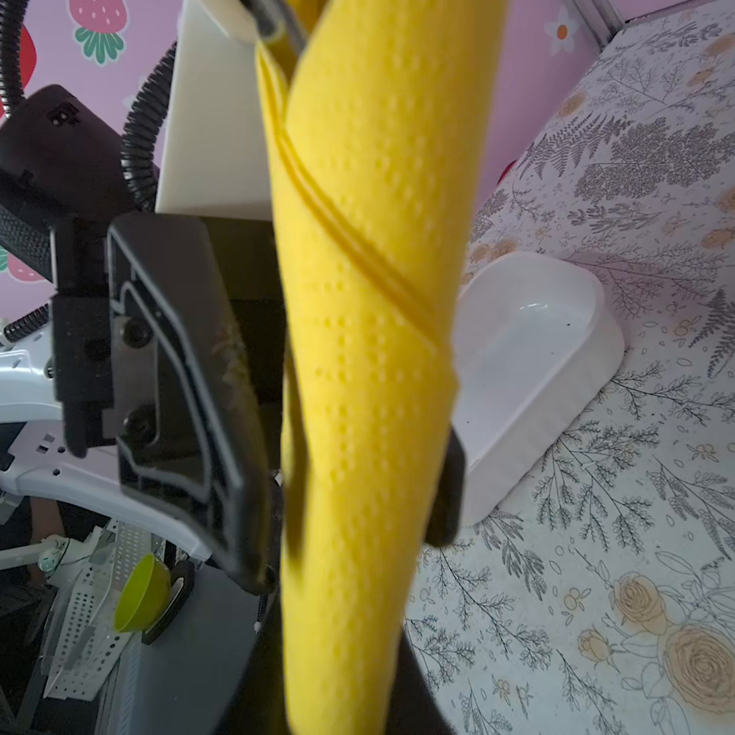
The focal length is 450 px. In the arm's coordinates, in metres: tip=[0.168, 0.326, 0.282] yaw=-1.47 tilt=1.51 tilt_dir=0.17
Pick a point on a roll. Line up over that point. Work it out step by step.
Roll: pixel (363, 289)
Spot straight below the gripper: below the picture
Offset right in the picture ≈ 0.054 m
Offset up in the picture ≈ -0.012 m (as if seen from straight overhead; perspective puts the point's pixel above the landing spot)
Picture right, in the arm's axes = (cos(yaw), sin(yaw)) = (cos(-1.47), sin(-1.47)) = (0.101, -0.995)
Picture up, in the arm's axes = (-sin(yaw), cos(yaw)) = (0.995, 0.101)
Move = offset right · picture right + offset up · picture up = 0.054 · (0.101, -0.995) + (-0.012) · (0.995, 0.101) = (-0.006, -0.055) m
Target = tip + move = (0.168, 0.326) + (-0.006, -0.055) = (0.162, 0.271) m
Distance to move = √((-0.006)² + (-0.055)²) = 0.055 m
Already lined up (within 0.02 m)? 0.055 ≥ 0.02, so no
